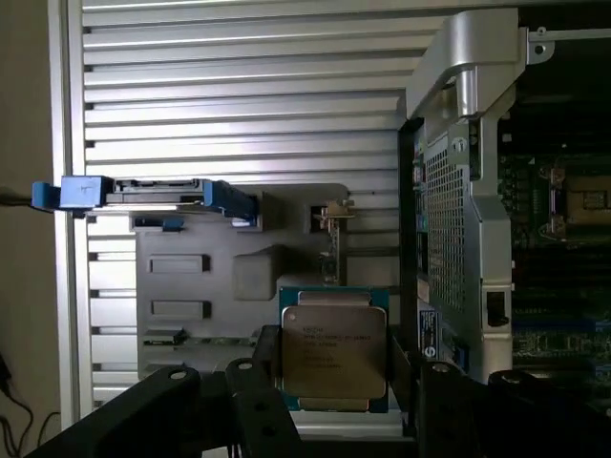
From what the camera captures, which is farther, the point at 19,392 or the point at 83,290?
the point at 19,392

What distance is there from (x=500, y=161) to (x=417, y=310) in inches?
6.37

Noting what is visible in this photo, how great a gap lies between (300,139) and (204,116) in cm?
10.2

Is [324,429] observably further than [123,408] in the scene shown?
Yes

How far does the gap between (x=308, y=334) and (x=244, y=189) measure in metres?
0.268

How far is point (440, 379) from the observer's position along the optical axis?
0.315 feet

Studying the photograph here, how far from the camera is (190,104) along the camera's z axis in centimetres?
38.8

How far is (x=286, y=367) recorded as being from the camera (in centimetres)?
13.8

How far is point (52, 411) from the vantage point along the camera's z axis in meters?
1.304

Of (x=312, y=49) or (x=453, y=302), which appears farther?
(x=312, y=49)

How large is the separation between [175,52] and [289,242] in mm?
231

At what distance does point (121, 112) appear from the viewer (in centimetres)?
39.2

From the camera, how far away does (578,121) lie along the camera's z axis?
34.8cm

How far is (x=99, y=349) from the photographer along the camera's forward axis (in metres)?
0.398

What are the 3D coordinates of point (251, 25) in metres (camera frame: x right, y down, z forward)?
(-0.055, -0.213, 0.381)

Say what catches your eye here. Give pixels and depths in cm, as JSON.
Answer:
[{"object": "socket", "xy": [583, 200], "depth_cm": 34.7}, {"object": "holder", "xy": [190, 285], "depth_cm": 38.2}, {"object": "cpu", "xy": [332, 348], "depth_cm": 13.6}]

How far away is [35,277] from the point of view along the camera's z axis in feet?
4.283

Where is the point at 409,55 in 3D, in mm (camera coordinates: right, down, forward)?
(104, -177, 372)
